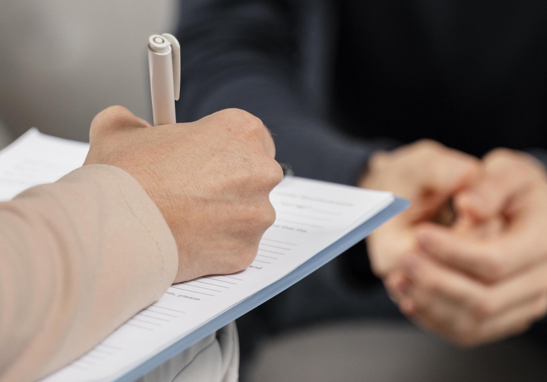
camera-to-pen clip seen at <175, 63> distance ... 16 inches
the white ballpoint pen seen at <164, 77> distance to camera ... 16 inches
